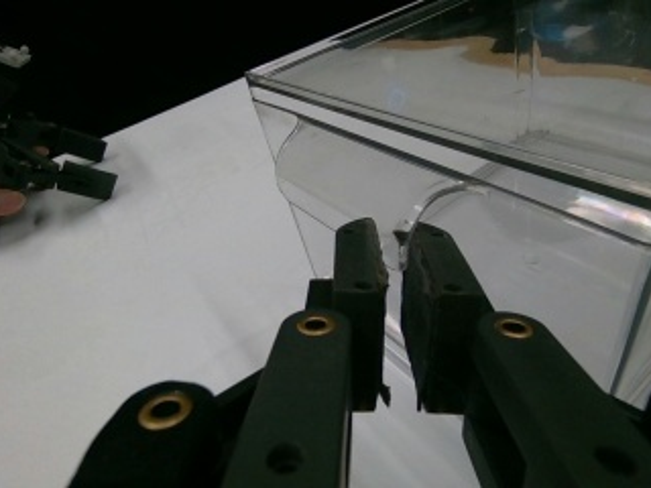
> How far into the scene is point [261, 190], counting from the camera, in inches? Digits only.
13.2
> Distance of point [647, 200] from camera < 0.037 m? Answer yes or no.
No
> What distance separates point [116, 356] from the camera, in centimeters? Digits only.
23.5
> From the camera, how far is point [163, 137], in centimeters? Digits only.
47.7
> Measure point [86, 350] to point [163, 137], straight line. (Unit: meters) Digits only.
0.290
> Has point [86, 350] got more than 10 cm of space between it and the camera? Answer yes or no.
Yes
